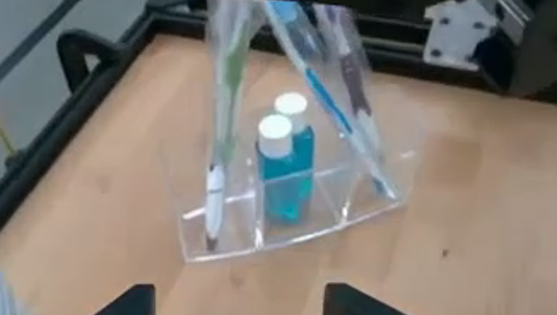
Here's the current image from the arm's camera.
Pixel (x=378, y=153) is at a depth of 45.8 cm.
The distance between the lens and pixel (x=87, y=187) is 45.7 cm.
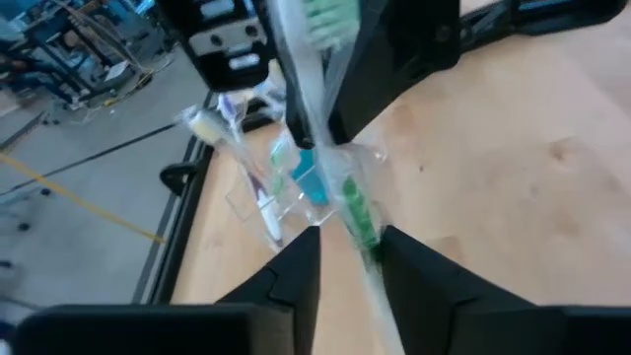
Pixel (x=172, y=174) is at a depth of 52.6 cm.
The distance between the lens and pixel (x=142, y=266) is 174.7 cm.
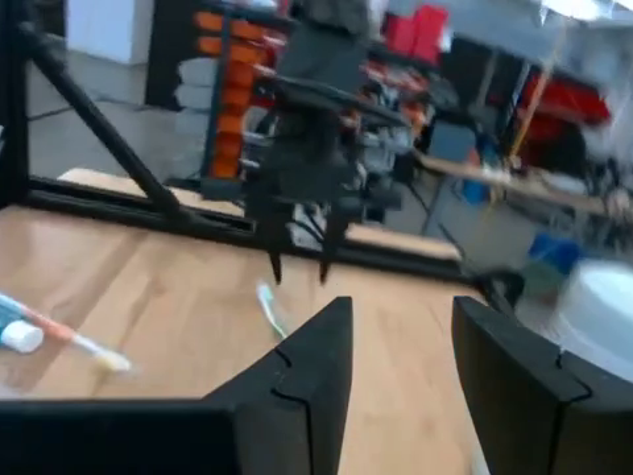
Pixel (x=384, y=322) is at a depth of 56.8 cm.
The distance between the lens and pixel (x=571, y=126) is 367.2 cm.
